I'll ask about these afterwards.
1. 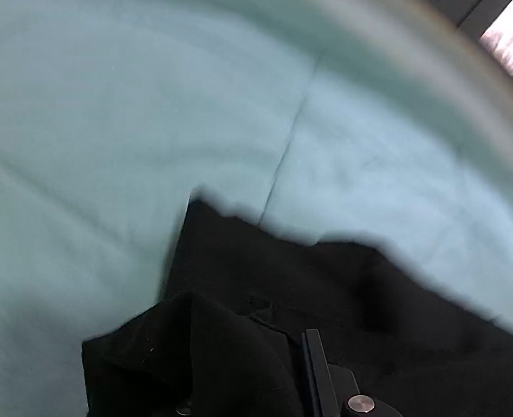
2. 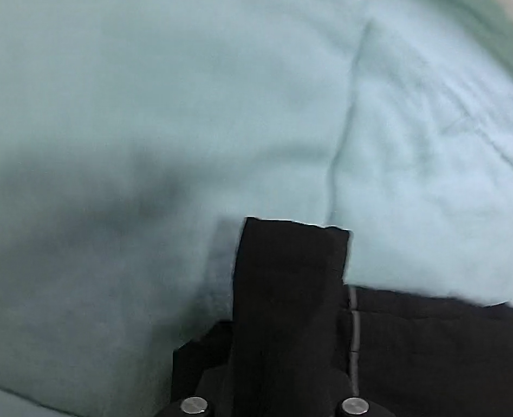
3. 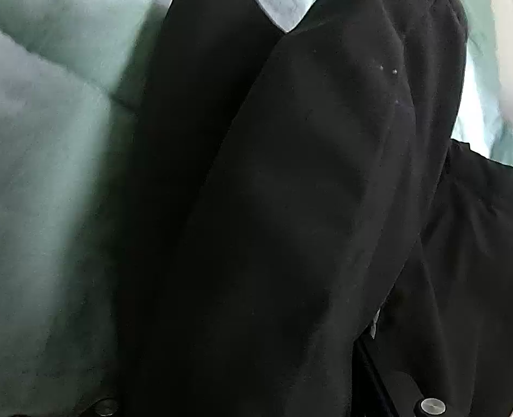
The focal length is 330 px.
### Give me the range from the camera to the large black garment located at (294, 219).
3.1 inches

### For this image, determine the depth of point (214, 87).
4.1 inches

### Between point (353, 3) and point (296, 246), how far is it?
3.3 inches

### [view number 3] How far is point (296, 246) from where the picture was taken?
3.0 inches

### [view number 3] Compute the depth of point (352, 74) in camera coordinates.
3.4 inches

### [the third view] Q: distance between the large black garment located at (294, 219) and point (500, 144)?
37.7 inches

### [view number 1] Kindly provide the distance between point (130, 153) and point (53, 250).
4.0 inches

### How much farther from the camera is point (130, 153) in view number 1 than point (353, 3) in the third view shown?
5.9 inches

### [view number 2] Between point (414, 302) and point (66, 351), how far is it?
7.1 inches

